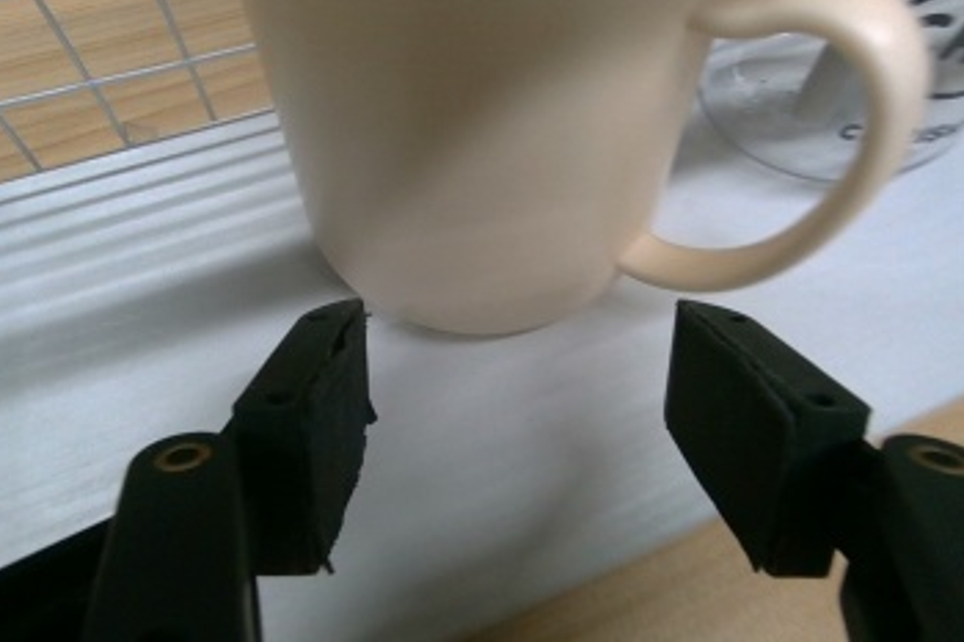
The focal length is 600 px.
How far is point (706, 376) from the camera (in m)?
0.086
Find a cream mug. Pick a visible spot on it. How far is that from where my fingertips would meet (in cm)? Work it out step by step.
Where the fingertips would meet: at (511, 351), depth ≈ 11.4 cm
Cream mug: at (483, 97), depth ≈ 8.1 cm
Forward = object depth − fingertip depth = 8.1 − 11.4 = -3.3 cm
Right of the fingertips ≈ -0.6 cm
Down from the fingertips ≈ -3.7 cm
Distance = √(forward² + right² + down²) = √((-3.3)² + (-0.6)² + (-3.7)²) = 5.0 cm
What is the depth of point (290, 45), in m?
0.086
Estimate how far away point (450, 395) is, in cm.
13.3
